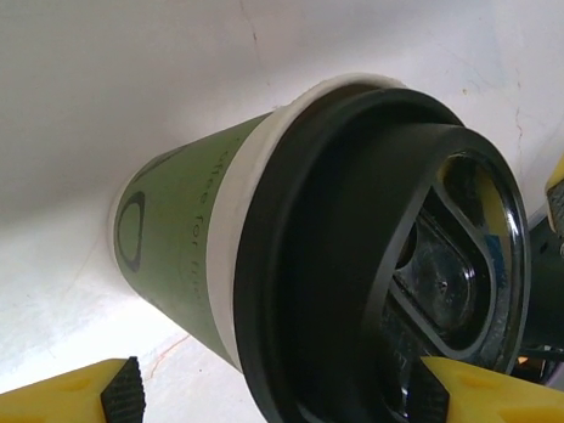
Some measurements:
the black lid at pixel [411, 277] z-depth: 4.1 in
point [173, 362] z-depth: 8.0 in
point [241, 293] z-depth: 3.6 in
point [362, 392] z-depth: 3.3 in
